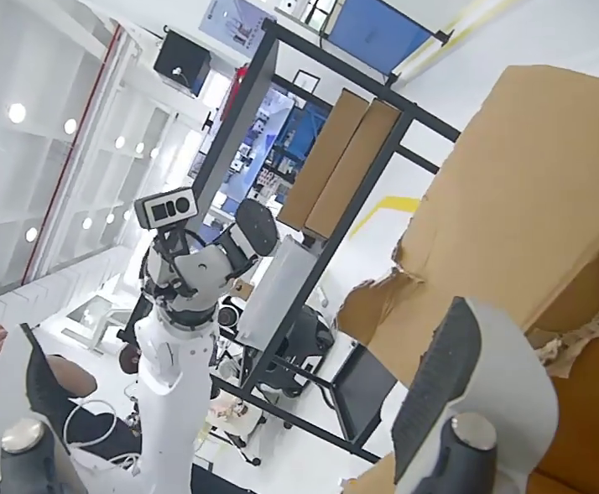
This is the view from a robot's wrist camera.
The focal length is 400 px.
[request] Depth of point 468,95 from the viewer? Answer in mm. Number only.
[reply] 2654
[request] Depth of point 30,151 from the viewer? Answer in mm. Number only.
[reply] 4444
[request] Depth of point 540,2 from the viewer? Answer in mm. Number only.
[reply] 2423
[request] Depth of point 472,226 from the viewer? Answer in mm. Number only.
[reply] 337
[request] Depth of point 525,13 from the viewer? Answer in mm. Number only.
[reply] 2559
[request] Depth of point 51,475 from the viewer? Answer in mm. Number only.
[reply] 64
